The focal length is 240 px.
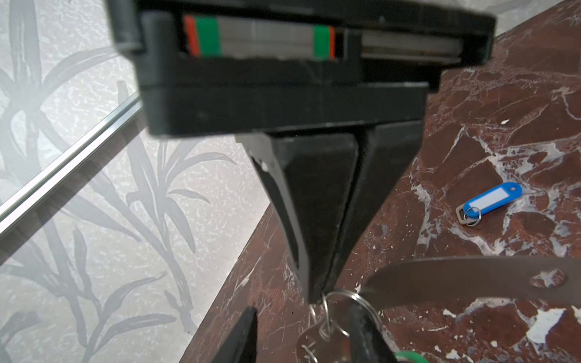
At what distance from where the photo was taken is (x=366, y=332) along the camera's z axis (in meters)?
0.076

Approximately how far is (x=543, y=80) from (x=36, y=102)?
32.12 inches

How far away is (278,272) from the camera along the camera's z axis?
1.432ft

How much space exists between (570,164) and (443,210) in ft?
0.340

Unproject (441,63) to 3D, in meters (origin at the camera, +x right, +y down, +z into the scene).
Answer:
(0.046, -0.033, 0.071)

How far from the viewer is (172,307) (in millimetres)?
566

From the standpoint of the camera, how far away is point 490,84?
314 mm

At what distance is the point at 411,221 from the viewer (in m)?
0.280

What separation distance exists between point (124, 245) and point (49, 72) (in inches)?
14.21

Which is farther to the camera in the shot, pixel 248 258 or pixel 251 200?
pixel 251 200

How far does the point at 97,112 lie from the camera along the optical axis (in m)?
0.554

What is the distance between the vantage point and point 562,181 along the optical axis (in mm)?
188

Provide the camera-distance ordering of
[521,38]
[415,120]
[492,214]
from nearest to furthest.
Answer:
[415,120], [492,214], [521,38]

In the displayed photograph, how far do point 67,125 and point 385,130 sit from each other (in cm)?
67.1

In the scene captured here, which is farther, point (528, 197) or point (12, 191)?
point (12, 191)

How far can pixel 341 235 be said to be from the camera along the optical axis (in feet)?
0.275

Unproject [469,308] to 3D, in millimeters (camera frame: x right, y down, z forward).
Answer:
(143, 94, 188)

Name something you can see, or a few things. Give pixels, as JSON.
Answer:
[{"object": "silver key", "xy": [320, 340]}]
